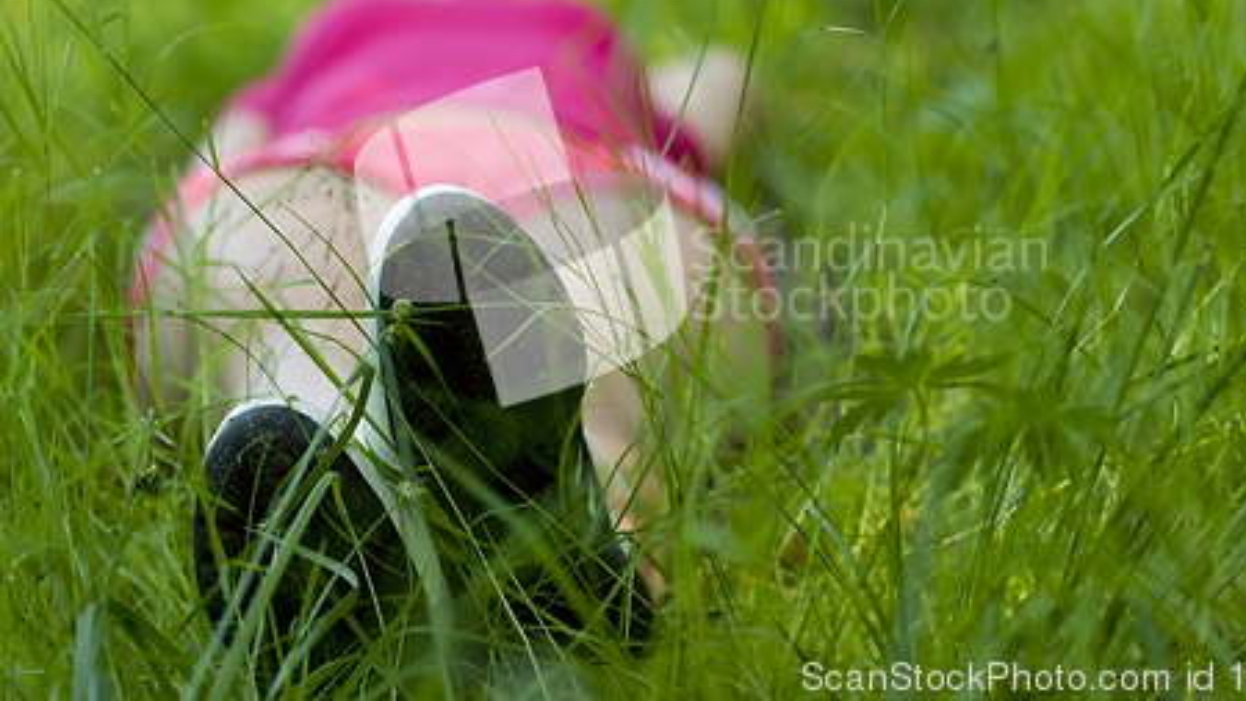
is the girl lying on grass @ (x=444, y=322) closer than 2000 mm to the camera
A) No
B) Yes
B)
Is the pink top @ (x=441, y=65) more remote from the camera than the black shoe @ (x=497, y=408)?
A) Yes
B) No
A)
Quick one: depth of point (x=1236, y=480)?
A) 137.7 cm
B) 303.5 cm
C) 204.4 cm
A)
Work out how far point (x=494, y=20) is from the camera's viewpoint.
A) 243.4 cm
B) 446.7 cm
A)
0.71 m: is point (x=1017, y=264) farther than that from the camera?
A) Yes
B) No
A)
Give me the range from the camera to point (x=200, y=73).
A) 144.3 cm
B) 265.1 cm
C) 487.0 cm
B)
